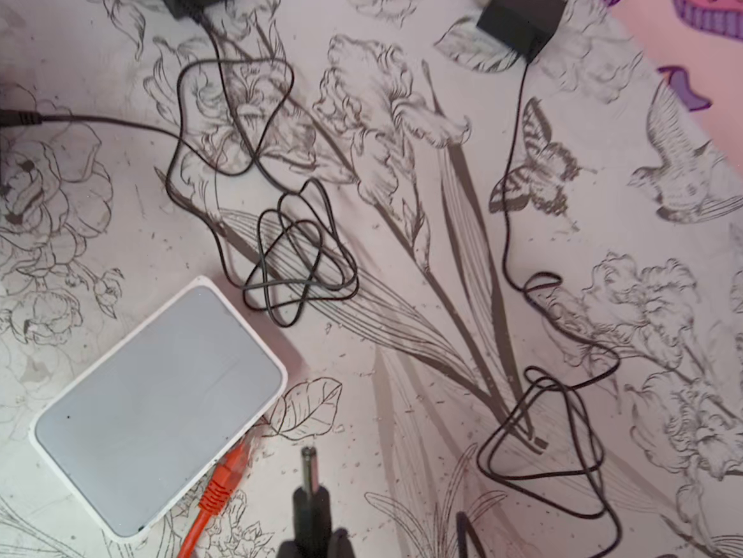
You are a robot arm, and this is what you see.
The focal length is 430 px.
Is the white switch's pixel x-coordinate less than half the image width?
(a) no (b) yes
(b)
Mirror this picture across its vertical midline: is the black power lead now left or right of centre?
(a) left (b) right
(b)
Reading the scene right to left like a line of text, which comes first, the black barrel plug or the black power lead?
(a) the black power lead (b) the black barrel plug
(b)
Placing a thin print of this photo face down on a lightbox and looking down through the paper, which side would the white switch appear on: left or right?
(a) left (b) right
(b)
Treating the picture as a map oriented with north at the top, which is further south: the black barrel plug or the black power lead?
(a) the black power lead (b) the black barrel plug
(b)
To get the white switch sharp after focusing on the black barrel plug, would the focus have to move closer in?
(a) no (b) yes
(a)
